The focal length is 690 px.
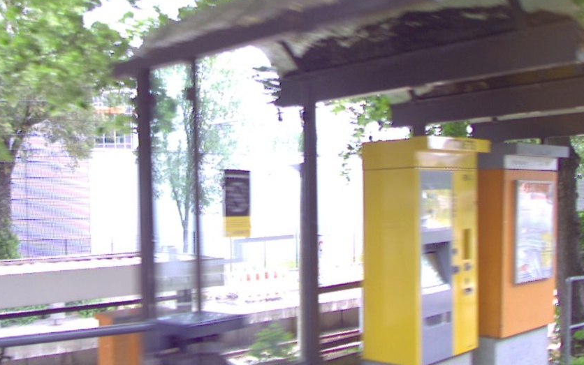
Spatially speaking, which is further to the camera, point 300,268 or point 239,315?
point 239,315

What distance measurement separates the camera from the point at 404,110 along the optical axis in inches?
247

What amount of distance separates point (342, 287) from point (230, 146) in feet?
79.4

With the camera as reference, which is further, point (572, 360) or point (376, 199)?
point (572, 360)

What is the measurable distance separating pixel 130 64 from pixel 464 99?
9.94 ft

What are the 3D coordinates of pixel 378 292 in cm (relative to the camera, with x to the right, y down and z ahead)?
(62, 77, 519)

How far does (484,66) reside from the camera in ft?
13.9

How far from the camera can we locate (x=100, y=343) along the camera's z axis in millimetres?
9438

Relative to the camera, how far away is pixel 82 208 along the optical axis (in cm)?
3582

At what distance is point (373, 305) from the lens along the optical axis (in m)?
5.24

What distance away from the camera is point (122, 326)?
30.5 feet

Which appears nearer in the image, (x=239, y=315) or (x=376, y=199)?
(x=376, y=199)

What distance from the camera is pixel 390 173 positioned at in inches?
203

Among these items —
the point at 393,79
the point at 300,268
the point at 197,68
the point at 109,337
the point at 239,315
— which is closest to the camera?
the point at 197,68

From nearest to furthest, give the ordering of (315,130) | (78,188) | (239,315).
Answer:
(315,130)
(239,315)
(78,188)

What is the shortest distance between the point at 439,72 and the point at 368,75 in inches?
19.2

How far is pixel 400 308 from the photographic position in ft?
16.7

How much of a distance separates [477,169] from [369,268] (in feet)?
4.19

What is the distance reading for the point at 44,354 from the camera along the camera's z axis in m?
16.7

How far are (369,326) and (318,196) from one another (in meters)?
1.03

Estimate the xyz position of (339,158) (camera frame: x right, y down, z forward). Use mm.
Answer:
(3103, -1516, 49211)

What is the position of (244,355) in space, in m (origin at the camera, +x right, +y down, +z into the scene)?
(-1.38, 4.94, 20.34)

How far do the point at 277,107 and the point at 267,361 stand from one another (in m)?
14.9
